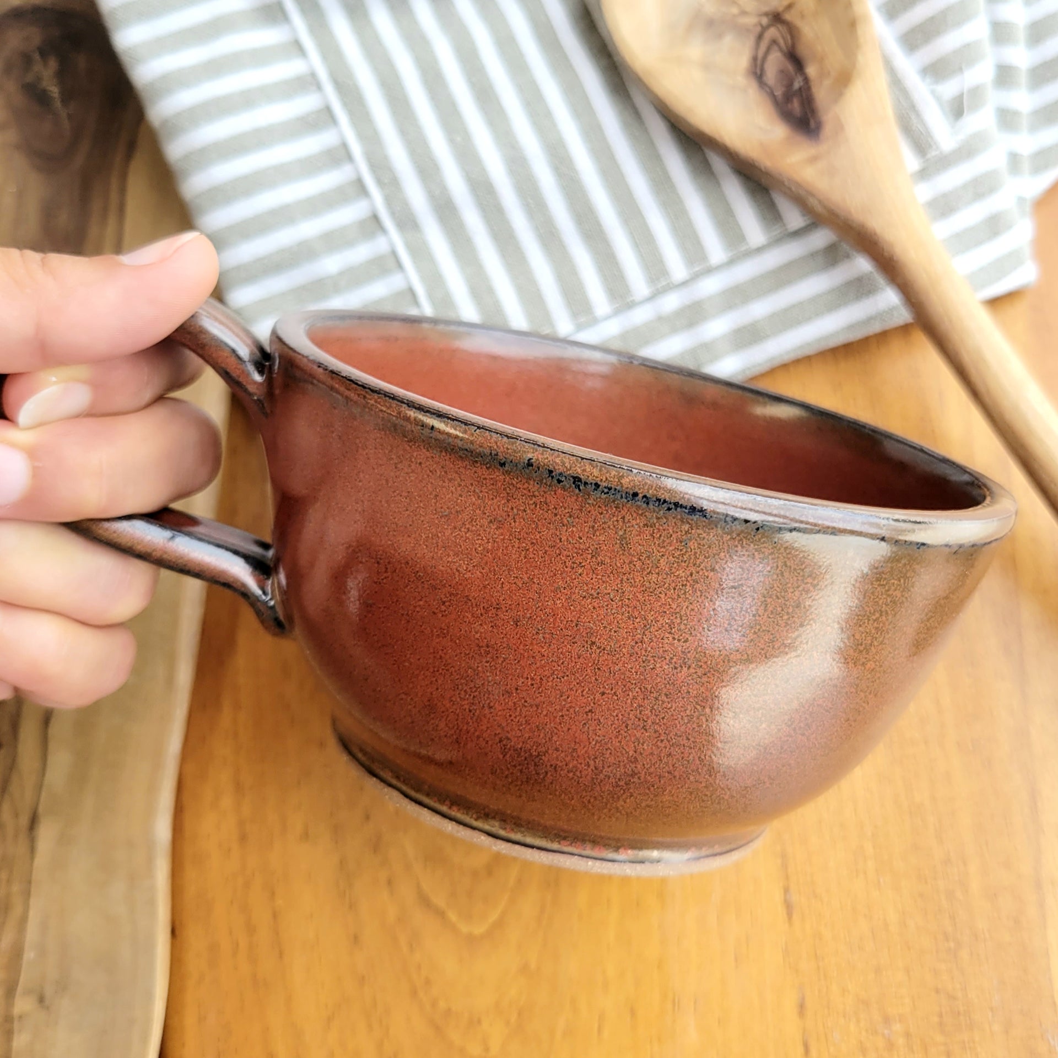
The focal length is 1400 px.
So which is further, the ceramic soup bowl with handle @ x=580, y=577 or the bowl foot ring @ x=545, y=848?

The bowl foot ring

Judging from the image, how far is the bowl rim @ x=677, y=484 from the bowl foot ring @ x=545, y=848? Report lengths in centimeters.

Roughly 8.3cm

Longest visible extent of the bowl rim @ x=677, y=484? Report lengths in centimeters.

Roughly 12.0cm

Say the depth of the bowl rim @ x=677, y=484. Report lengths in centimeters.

Roughly 21.1cm

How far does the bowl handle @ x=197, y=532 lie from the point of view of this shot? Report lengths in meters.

Roughly 0.267m

